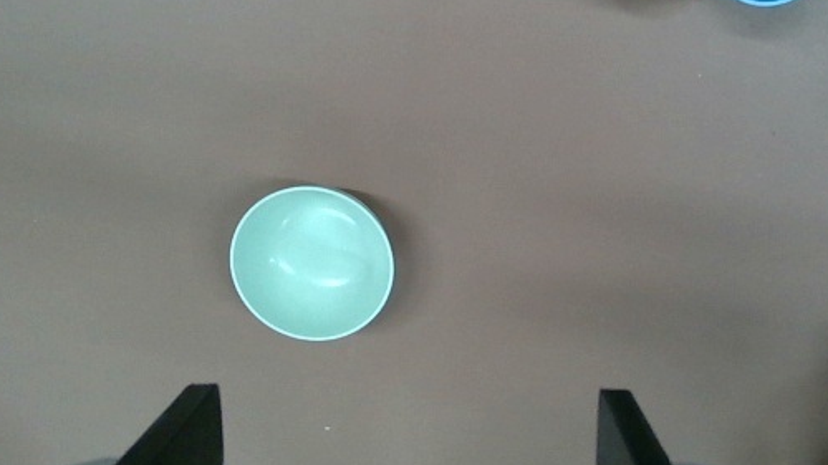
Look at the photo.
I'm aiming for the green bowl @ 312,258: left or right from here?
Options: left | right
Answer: left
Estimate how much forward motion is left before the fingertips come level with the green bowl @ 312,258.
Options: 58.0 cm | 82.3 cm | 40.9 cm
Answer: 40.9 cm
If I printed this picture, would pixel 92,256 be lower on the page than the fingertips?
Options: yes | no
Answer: no
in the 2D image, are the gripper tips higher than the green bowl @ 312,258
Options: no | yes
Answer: no
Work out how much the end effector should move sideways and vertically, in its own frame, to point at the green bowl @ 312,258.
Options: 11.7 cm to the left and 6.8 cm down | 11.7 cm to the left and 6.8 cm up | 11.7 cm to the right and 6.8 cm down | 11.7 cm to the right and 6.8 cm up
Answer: 11.7 cm to the left and 6.8 cm down
